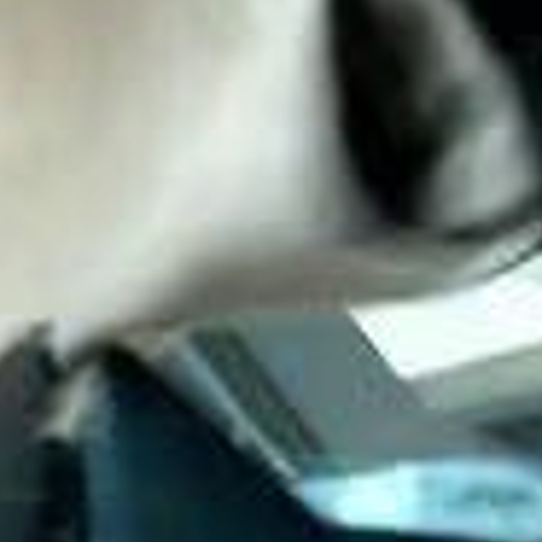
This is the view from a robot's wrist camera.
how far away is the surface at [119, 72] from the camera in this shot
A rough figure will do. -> 15 cm
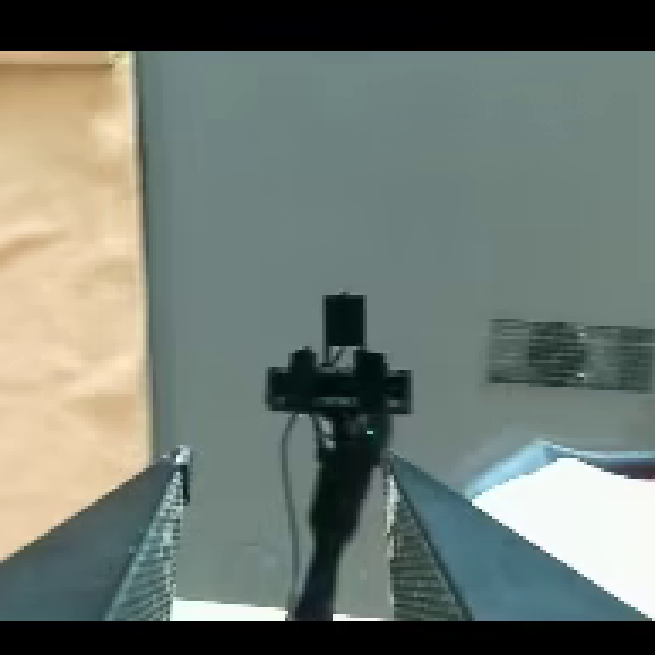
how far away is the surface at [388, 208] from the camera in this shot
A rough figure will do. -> 43 cm
